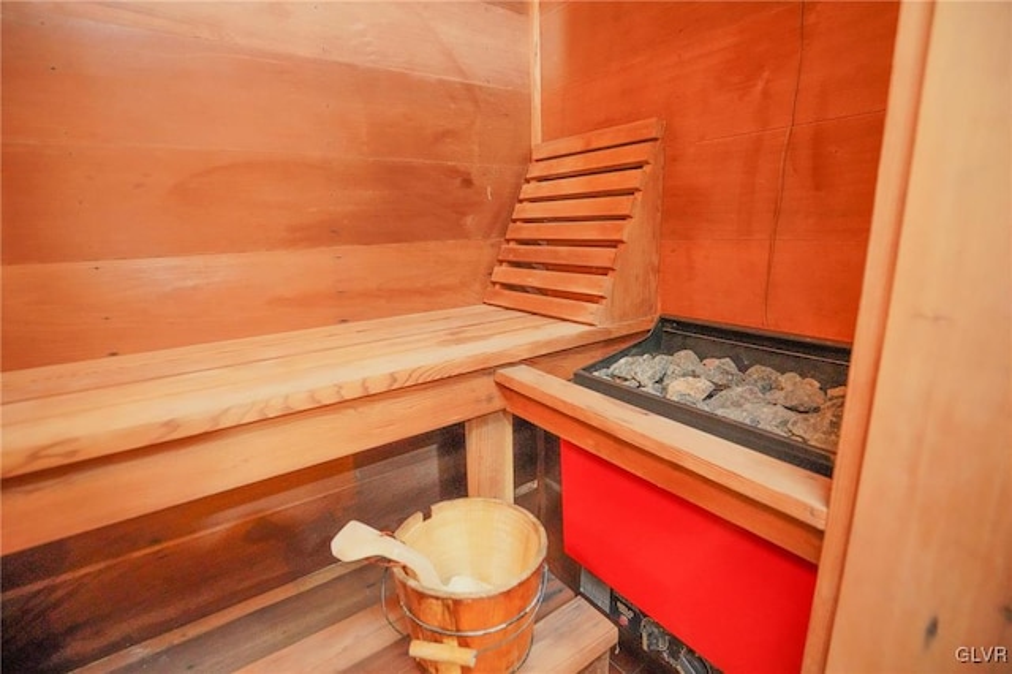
Ignore everything else; how wide is the wooden slatted backrest at column 587, row 228? Use cm. 34.9
what length is the pile of gray stone at column 740, row 394
Use cm. 43.4
please estimate depth for the pile of gray stone at column 740, row 394
Use cm. 104.0
Compute the depth of the horizontal wood plank at column 682, row 445 in camera coordinates. Use cm. 87.2
Quick check: how far is the pile of gray stone at column 740, row 394 from the horizontal wood plank at column 682, row 445? Use cm. 23.3
Distance of the wooden slatted backrest at column 587, row 228 from the lens? Use cm. 137.6
